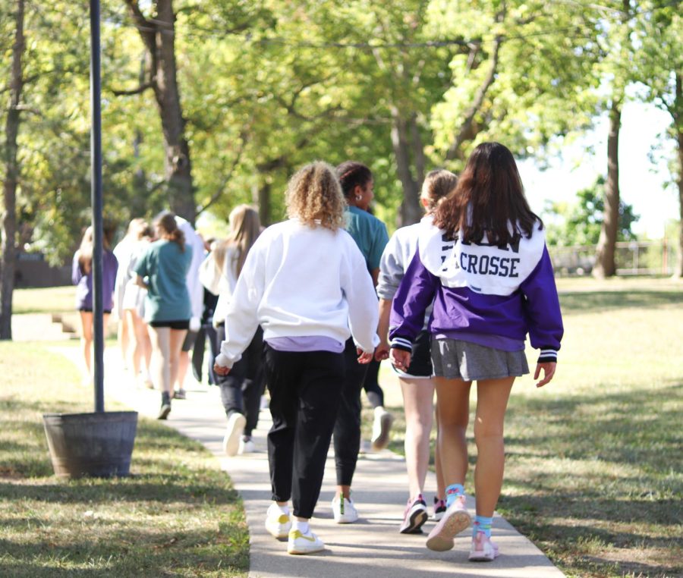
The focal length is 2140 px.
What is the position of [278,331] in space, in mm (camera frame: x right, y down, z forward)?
(-316, 210, 10684)

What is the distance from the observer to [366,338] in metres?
11.2

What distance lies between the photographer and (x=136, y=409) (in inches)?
876

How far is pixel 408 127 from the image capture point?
2459 inches

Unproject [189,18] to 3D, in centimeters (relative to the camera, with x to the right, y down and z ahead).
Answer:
(-323, -574, 4543)

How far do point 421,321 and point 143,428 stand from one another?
930 cm

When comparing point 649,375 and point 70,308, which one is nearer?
point 649,375

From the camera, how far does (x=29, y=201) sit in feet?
154

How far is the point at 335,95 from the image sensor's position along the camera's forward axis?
57403 mm

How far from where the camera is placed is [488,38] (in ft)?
154

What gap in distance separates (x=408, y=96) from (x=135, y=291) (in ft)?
99.0

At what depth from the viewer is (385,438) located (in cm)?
1465

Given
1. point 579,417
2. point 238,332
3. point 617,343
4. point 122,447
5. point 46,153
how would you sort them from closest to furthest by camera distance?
point 238,332 → point 122,447 → point 579,417 → point 617,343 → point 46,153

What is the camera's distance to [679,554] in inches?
424

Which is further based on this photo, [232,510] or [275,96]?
[275,96]

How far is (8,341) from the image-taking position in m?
43.4

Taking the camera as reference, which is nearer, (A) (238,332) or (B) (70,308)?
(A) (238,332)

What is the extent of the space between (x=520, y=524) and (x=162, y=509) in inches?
85.9

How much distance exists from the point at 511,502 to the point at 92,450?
2.90 metres

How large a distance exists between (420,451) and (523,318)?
68.2 inches

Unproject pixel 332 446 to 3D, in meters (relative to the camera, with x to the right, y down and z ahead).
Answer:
(-0.08, 1.32, 17.98)

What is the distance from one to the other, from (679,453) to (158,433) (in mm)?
4778

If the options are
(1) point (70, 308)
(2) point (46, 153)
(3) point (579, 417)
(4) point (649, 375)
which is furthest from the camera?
(1) point (70, 308)
